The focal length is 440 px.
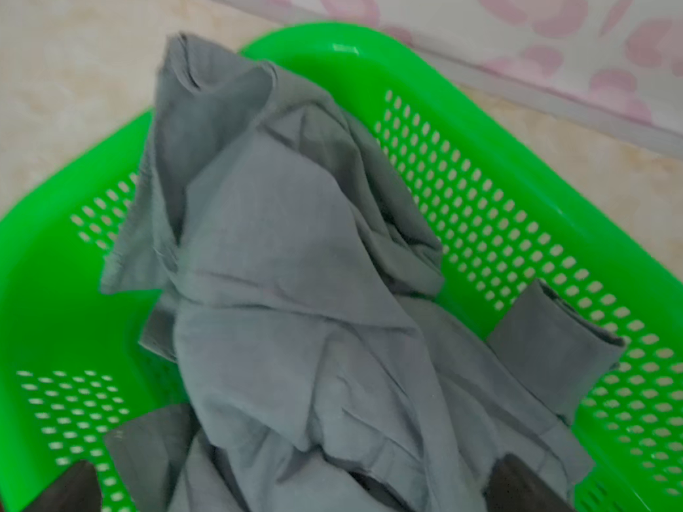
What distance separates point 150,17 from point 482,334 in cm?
36.9

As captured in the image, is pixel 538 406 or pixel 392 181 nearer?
pixel 538 406

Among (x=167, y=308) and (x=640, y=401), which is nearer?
(x=640, y=401)

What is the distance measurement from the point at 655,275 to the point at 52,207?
284 millimetres

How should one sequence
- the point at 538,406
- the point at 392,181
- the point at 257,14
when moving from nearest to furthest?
the point at 538,406 → the point at 392,181 → the point at 257,14

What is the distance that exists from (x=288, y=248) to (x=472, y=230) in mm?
118

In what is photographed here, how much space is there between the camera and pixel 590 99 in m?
0.373

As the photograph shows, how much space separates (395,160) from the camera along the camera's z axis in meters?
0.283

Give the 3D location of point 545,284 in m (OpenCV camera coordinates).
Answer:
(0.104, 0.013, 0.244)

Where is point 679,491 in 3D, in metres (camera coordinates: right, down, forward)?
(0.170, 0.111, 0.252)

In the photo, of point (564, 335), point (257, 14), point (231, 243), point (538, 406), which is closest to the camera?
point (231, 243)

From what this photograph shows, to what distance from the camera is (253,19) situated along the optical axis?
1.227 ft

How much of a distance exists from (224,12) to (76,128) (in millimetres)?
162

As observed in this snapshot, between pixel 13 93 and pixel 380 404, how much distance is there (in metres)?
0.375

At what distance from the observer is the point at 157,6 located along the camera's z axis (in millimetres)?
375

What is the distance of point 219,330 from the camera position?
0.204 meters

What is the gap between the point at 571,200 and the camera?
218 mm

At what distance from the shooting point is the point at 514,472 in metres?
0.092

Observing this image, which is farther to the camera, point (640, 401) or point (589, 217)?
point (640, 401)

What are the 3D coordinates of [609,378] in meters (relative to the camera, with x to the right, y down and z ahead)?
(0.133, 0.057, 0.243)

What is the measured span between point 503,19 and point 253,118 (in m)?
0.240

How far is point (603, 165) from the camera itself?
13.32 inches

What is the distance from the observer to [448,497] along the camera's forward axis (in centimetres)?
21.6
